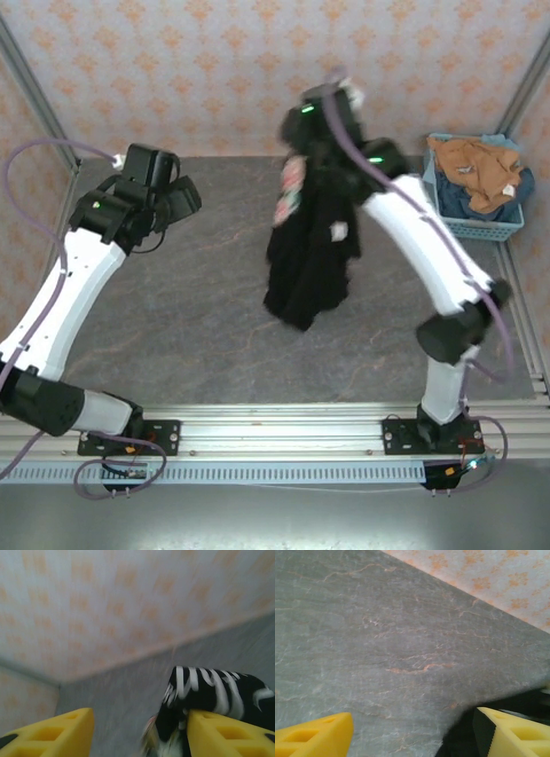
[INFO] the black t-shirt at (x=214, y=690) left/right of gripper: Right.
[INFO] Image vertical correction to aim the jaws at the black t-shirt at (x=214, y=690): Up.
